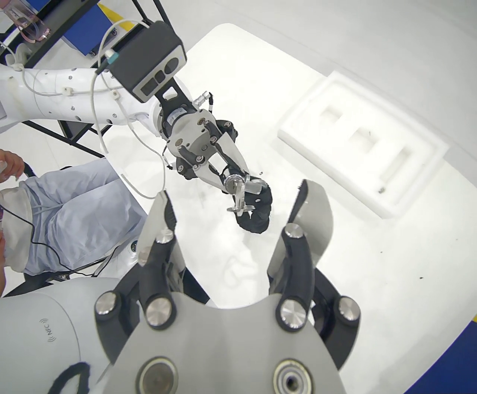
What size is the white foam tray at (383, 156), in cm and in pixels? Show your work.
Real span ≈ 31.9 cm
Opposite edges: (305, 96), (423, 187)
Span in pixels = √((423 - 305)² + (187 - 96)²) = 149 px
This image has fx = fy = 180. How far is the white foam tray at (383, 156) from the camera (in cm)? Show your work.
Depth = focal length × real span / span in pixels = 180 × 31.9 / 149 = 38.5 cm
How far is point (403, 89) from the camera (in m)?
1.006
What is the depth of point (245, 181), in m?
0.172
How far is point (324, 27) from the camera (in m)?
1.221
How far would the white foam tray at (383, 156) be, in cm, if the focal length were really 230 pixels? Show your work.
Depth = focal length × real span / span in pixels = 230 × 31.9 / 149 = 49.2 cm
